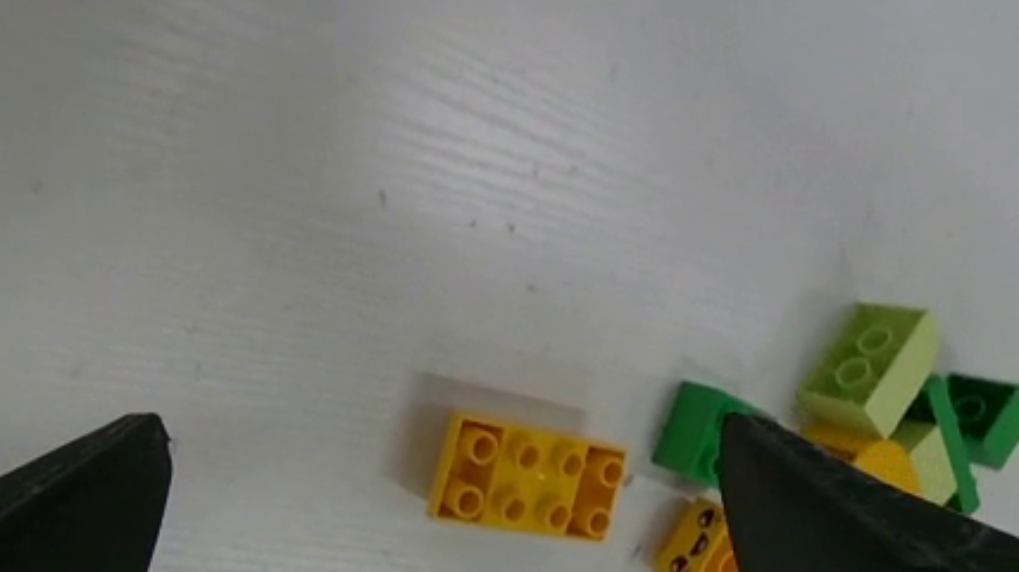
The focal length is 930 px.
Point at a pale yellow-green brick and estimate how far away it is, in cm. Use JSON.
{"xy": [872, 368], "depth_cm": 34.0}
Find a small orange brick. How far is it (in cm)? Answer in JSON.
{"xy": [698, 556], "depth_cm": 31.6}
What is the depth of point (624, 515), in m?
0.322
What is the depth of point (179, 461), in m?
0.247
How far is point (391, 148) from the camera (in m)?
0.264
